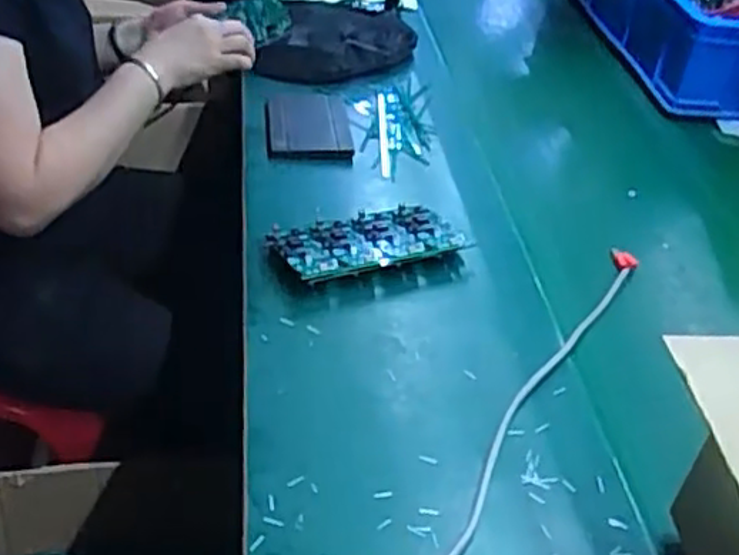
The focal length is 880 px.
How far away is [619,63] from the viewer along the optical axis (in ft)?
4.910

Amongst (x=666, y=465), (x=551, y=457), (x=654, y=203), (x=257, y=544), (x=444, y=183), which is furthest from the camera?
(x=654, y=203)

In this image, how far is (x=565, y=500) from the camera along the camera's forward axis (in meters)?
0.674

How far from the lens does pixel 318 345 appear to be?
0.796 meters

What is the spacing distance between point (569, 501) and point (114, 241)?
67.9 cm

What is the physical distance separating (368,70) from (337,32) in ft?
0.231

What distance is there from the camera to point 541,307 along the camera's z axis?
88.3cm

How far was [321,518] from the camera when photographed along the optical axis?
0.630 m

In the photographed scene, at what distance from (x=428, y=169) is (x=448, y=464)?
0.481 m

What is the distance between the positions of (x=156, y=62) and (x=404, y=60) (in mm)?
477

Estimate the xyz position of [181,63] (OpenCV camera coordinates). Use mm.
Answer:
(-204, -229, 972)

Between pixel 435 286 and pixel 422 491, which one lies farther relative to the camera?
pixel 435 286

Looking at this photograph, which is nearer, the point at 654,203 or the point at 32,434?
the point at 32,434

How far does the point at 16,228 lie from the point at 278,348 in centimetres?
31.4

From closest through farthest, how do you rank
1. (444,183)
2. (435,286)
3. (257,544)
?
(257,544), (435,286), (444,183)

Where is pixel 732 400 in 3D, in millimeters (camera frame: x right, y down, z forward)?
(215, 74, 526)

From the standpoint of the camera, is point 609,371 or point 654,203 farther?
point 654,203

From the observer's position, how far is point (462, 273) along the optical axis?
0.922m

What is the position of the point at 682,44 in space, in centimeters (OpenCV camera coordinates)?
(44.8, -33.0, 130.4)

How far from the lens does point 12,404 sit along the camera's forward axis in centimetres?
108.6

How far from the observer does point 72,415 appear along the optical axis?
1095 millimetres

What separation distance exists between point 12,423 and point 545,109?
986mm

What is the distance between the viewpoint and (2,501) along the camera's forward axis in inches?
39.75
